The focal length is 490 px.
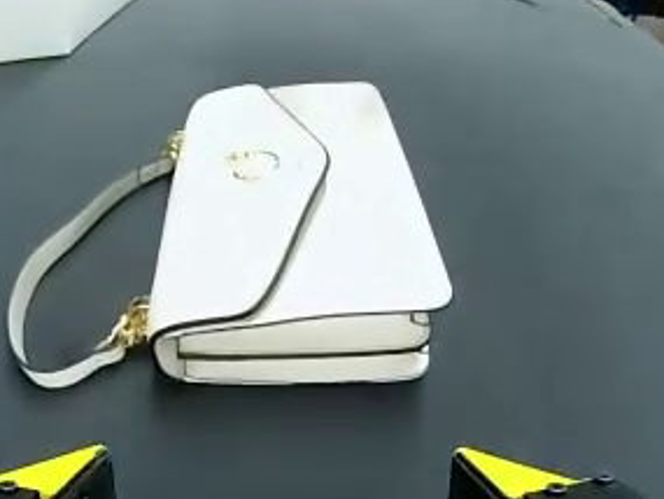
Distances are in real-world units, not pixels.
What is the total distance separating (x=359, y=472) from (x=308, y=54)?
1.473 feet

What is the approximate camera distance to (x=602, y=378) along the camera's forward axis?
0.856 ft

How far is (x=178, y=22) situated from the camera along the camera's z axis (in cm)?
59.6

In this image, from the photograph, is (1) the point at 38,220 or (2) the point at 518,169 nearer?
(1) the point at 38,220

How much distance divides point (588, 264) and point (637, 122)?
1.021 feet

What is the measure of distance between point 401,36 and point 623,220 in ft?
1.200

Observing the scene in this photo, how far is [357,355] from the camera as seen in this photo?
225 mm

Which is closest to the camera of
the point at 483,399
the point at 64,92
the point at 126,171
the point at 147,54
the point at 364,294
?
the point at 364,294

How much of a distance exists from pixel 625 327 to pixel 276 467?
0.244 meters

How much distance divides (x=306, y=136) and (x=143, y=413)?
0.184 m

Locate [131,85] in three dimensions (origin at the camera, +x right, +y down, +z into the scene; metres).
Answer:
(-0.202, -0.174, 0.461)

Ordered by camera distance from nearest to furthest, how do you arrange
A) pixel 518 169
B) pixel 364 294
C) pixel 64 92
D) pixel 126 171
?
pixel 364 294 → pixel 126 171 → pixel 518 169 → pixel 64 92

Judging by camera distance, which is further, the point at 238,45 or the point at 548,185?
the point at 238,45

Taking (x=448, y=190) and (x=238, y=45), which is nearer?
(x=448, y=190)

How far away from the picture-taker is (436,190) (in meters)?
0.368

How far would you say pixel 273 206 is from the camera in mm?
250

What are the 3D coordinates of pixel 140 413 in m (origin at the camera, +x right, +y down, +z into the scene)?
(-0.095, 0.082, 0.224)

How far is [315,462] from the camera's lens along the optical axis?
0.711 feet

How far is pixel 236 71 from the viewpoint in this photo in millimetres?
485

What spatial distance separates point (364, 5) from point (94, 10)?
15.10 inches

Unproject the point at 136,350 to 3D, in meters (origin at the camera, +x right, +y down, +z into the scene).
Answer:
(-0.106, 0.054, 0.249)

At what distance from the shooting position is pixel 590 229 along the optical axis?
1.165ft

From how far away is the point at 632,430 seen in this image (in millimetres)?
237
